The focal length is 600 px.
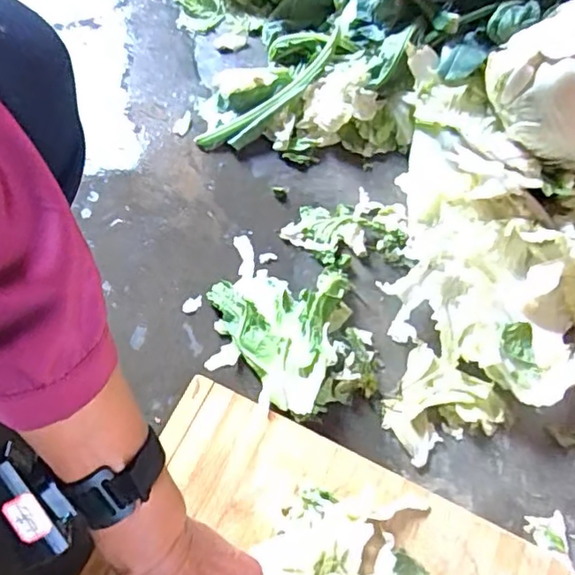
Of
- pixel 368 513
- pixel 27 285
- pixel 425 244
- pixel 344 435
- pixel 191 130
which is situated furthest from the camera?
pixel 191 130

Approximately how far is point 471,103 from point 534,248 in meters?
0.180

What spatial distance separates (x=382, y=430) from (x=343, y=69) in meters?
0.434

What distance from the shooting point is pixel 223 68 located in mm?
783

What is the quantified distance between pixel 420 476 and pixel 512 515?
84 mm

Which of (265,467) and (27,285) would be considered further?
(265,467)

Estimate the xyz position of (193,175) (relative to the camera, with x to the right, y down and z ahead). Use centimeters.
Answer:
(-11.7, -13.9, 71.6)

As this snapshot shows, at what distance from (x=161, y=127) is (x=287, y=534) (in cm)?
50.6

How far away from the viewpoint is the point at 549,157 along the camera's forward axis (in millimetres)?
649

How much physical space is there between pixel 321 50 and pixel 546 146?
308 mm

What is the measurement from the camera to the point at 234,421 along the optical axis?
1.858 feet

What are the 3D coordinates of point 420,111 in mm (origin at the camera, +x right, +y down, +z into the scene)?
(154, -207, 691)

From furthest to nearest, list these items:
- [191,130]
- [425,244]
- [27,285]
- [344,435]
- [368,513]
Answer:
[191,130]
[425,244]
[344,435]
[368,513]
[27,285]

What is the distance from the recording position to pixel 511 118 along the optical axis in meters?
0.640

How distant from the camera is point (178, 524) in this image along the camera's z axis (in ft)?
1.266

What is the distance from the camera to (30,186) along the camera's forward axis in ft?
0.887

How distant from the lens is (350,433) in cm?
58.3

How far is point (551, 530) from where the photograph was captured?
0.554 meters

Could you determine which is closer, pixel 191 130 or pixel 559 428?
pixel 559 428

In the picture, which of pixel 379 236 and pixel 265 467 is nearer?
pixel 265 467

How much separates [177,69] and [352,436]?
0.536 metres

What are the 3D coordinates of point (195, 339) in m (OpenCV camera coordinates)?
(-0.098, 0.052, 0.624)

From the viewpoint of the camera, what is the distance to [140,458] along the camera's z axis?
0.345m
